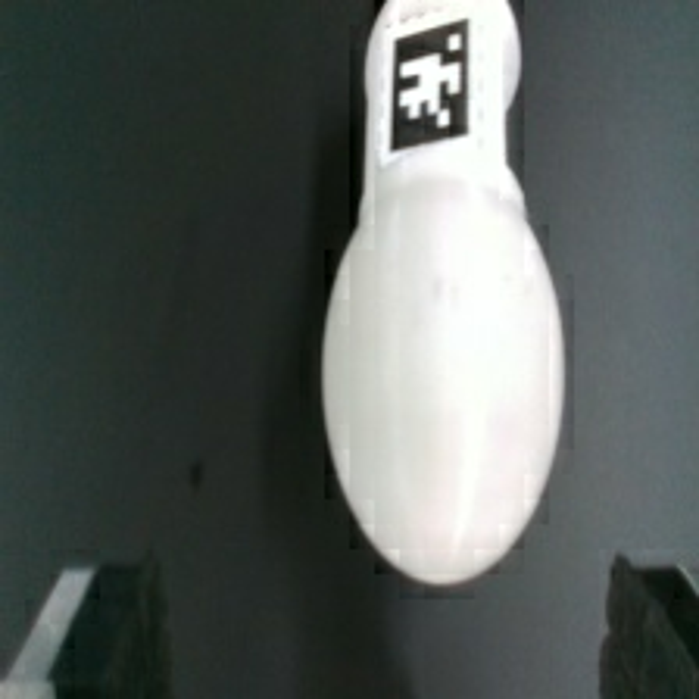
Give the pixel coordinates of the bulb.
[447, 376]
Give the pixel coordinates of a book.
book not visible
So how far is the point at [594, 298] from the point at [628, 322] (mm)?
around 12 mm
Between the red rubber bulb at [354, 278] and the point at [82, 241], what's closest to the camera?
not in view
